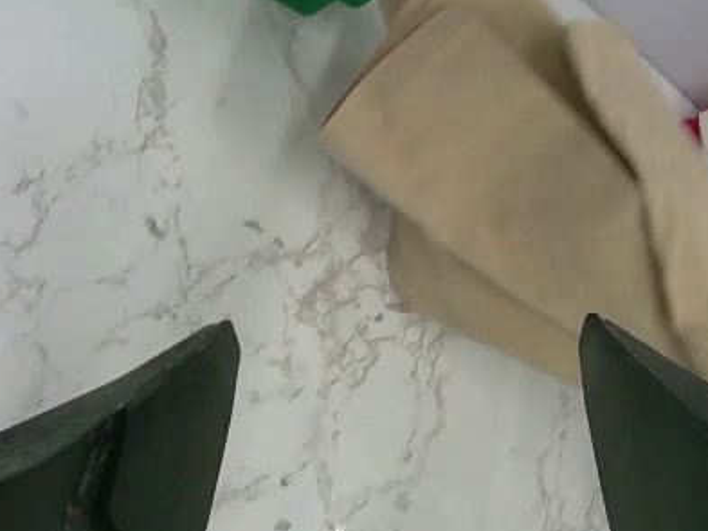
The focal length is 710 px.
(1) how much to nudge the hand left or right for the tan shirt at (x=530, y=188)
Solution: Right: 66 mm.
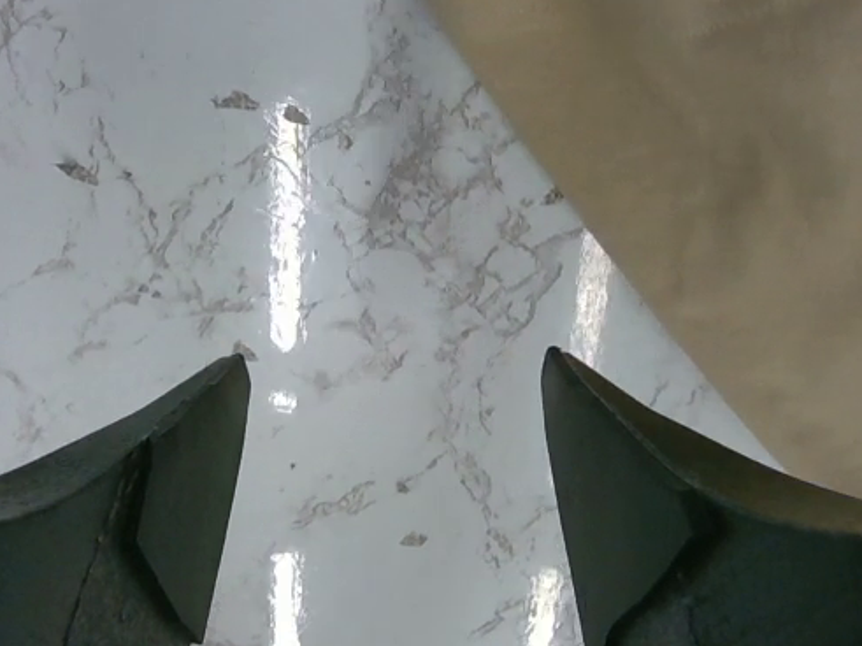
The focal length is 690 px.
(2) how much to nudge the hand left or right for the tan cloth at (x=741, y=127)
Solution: Right: 108 mm.
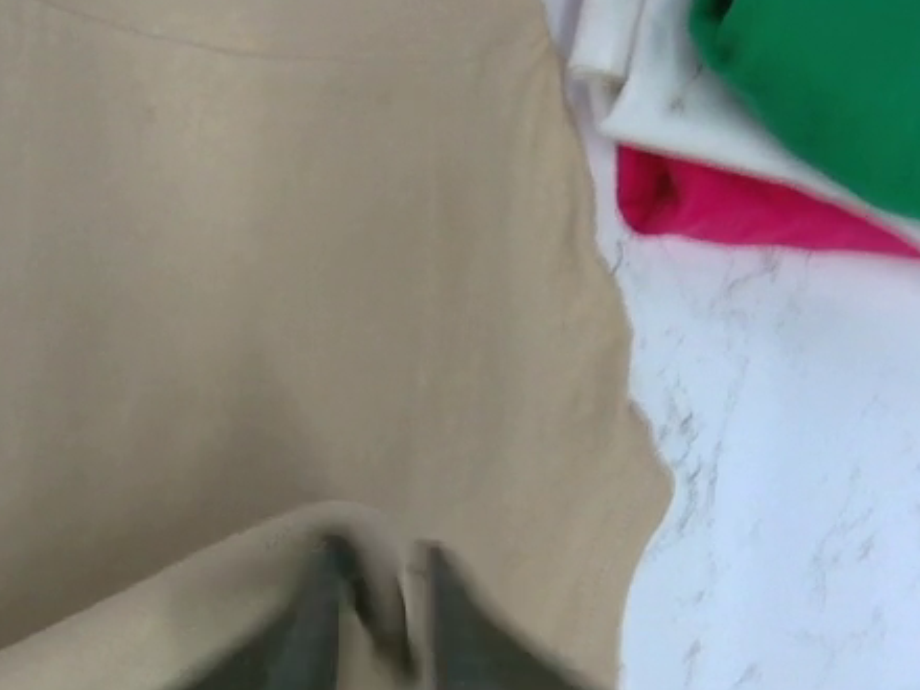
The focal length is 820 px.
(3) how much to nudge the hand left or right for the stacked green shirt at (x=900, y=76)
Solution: Right: 137 mm.
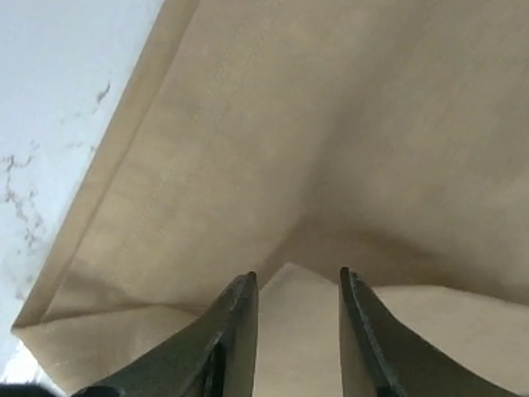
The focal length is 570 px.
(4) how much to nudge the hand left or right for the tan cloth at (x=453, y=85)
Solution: Right: 50 mm.
